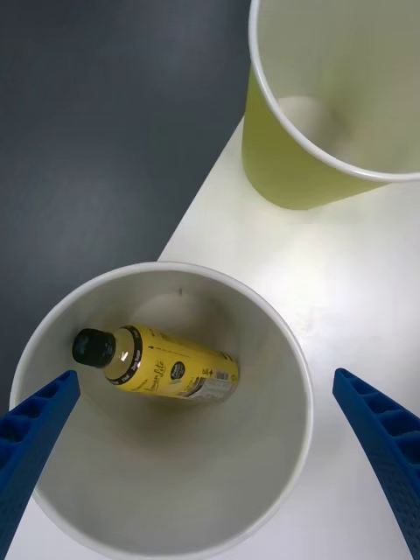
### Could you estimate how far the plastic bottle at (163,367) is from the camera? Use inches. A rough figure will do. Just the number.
12

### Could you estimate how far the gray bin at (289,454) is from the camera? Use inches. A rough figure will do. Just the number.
10

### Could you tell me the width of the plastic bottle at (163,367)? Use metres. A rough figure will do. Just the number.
0.06

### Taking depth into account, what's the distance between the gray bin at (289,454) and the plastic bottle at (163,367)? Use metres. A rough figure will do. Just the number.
0.13

